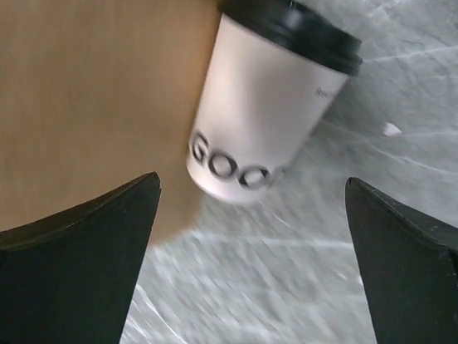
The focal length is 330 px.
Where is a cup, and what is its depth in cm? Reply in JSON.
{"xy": [280, 61], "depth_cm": 15.7}
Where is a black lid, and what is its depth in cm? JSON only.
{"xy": [283, 20], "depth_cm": 15.0}
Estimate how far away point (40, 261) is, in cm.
7.2
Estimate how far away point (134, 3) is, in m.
0.139
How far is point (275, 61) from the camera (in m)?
0.158
